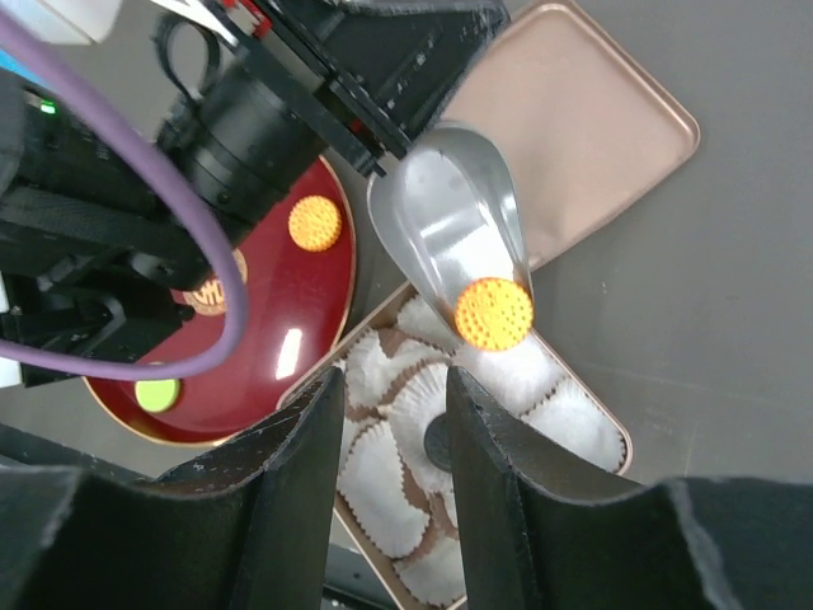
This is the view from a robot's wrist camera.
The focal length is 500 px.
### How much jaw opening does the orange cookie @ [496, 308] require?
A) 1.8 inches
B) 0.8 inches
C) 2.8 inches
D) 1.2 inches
A) 1.8 inches

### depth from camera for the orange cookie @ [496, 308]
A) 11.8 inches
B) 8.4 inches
A) 11.8 inches

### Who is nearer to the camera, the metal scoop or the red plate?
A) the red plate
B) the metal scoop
B) the metal scoop

